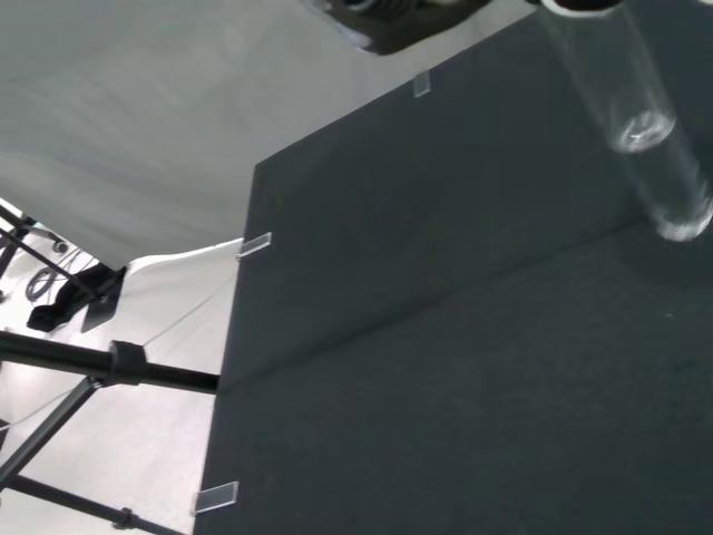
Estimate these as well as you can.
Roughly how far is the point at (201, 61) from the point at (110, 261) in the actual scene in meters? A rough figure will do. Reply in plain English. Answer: Straight-line distance, the point at (201, 61) to the point at (110, 261): 0.9 m.
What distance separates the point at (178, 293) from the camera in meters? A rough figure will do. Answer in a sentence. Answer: The depth of the point at (178, 293) is 2.0 m.
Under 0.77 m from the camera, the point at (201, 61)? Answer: no
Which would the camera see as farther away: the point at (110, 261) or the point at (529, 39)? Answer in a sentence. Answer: Ranking the point at (110, 261) and the point at (529, 39) by depth, the farther comes out as the point at (110, 261).
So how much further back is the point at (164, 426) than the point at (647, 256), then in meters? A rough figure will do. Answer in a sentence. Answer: The distance from the camera to the point at (164, 426) exceeds that to the point at (647, 256) by 1.2 m.
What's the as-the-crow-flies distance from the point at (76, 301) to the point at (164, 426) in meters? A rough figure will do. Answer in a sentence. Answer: The Euclidean distance from the point at (76, 301) to the point at (164, 426) measures 0.9 m.
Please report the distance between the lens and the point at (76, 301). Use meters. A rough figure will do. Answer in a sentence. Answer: The point at (76, 301) is at a depth of 2.3 m.
